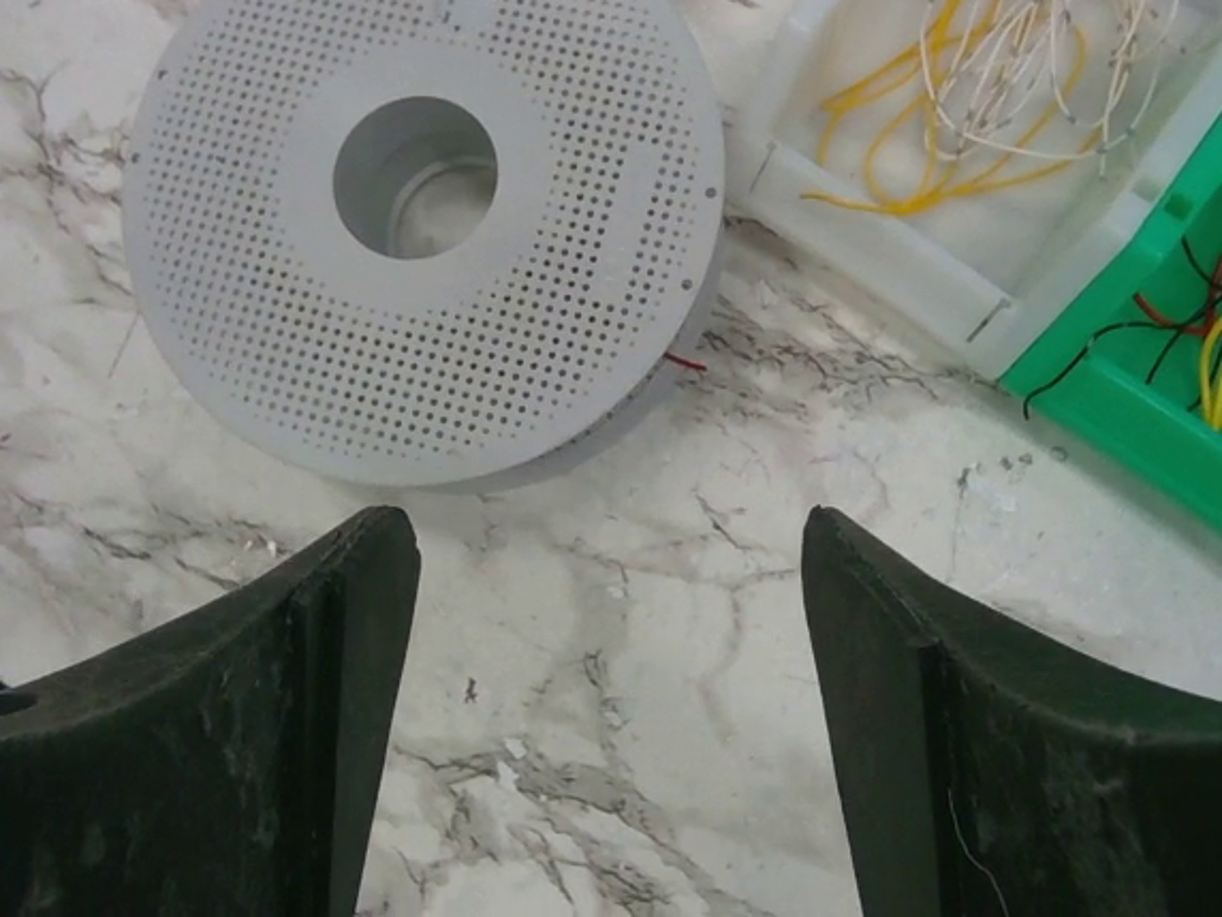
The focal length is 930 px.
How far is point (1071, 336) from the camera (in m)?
0.285
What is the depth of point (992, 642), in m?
0.090
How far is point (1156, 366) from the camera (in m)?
0.315
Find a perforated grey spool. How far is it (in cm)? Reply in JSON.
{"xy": [441, 35], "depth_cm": 30.2}
